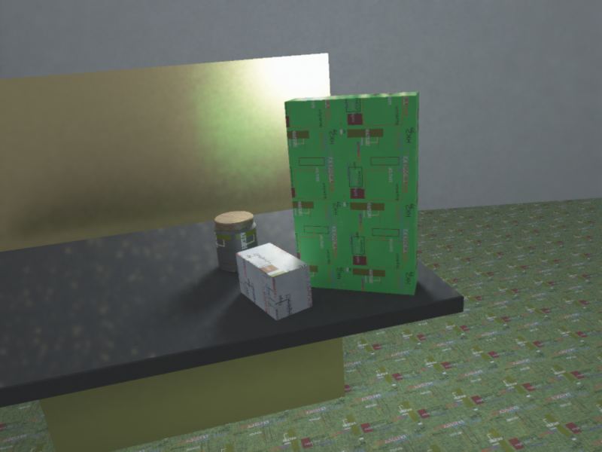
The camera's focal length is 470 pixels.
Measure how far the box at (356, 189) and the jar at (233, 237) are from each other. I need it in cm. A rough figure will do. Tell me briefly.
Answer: It comes to 26 cm.
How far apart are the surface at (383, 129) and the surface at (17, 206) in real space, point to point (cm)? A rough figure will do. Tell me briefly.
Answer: Estimated: 99 cm.
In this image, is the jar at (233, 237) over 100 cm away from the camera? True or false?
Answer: false
